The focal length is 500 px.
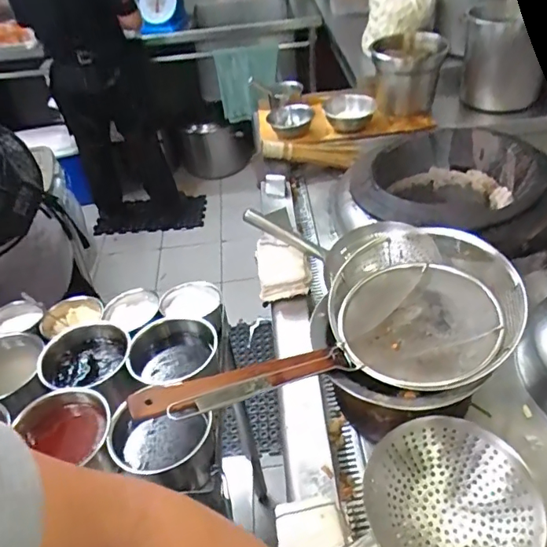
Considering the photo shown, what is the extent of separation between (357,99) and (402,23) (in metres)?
0.281

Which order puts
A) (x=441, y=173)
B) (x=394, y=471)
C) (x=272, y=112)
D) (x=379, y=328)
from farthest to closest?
(x=272, y=112)
(x=441, y=173)
(x=379, y=328)
(x=394, y=471)

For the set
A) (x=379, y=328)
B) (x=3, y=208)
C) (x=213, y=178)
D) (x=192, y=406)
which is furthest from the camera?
(x=213, y=178)

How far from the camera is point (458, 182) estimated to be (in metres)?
1.349

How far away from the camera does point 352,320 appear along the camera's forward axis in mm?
824

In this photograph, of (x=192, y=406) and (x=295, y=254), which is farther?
(x=295, y=254)

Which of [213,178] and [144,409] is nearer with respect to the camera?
[144,409]

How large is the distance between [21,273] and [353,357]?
72.0 centimetres

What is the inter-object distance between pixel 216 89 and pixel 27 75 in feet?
2.772

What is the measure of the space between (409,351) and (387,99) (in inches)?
37.93

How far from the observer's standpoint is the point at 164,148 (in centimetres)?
260.7

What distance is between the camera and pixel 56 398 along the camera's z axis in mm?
811

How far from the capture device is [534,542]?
25.19 inches

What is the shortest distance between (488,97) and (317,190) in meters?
0.595

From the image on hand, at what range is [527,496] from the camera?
2.242ft

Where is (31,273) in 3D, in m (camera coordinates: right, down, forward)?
(-0.512, 0.001, 1.067)

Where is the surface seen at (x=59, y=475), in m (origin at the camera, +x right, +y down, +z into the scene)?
(-0.129, 0.122, 0.304)

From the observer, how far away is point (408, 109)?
150.6 cm

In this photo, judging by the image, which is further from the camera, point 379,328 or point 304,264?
point 304,264

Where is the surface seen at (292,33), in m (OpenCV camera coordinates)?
(0.081, -1.011, 2.127)

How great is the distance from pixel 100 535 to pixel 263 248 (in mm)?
824

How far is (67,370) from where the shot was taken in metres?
0.896

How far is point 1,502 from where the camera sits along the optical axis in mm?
245
